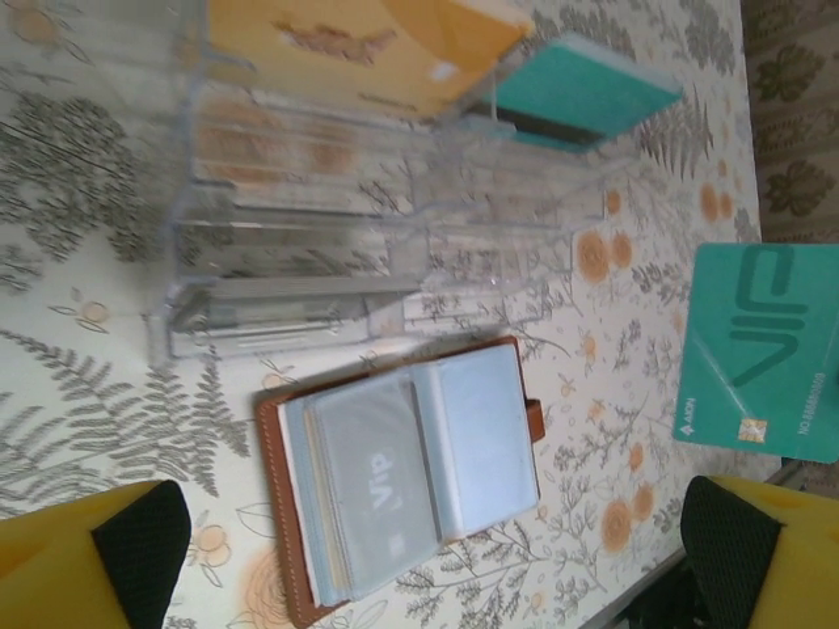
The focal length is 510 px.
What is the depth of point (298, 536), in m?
0.222
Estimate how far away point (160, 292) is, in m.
0.198
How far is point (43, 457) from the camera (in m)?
0.174
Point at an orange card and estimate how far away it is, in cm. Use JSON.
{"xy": [354, 46], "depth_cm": 14.6}
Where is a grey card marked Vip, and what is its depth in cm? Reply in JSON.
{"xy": [374, 478], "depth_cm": 24.0}
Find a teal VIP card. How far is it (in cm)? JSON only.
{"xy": [760, 354], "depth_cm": 16.8}
